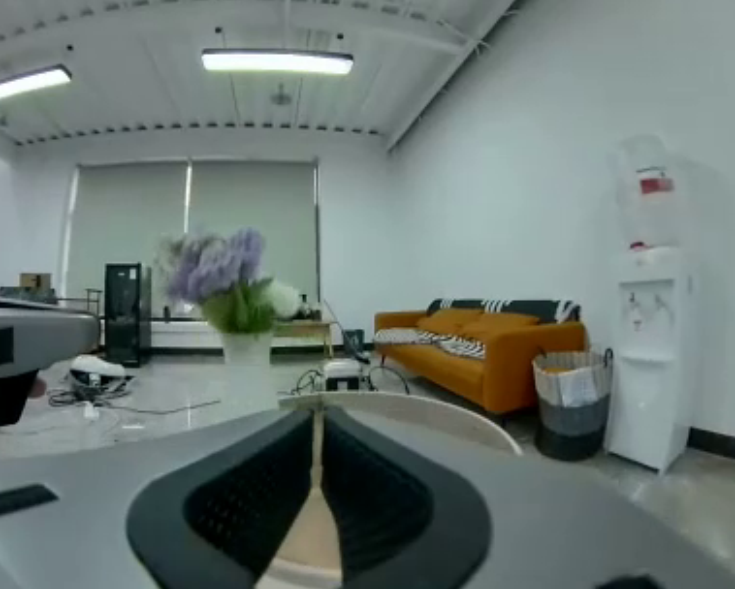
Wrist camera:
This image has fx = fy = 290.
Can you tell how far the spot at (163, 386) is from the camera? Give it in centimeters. It's 188.2 centimeters away.
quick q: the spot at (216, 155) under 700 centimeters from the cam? Yes
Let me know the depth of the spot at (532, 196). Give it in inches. 70.1 inches.
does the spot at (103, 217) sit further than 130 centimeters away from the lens Yes
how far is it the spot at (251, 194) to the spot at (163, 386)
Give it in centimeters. 247.1 centimeters
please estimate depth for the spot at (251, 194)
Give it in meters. Depth: 3.350 meters.
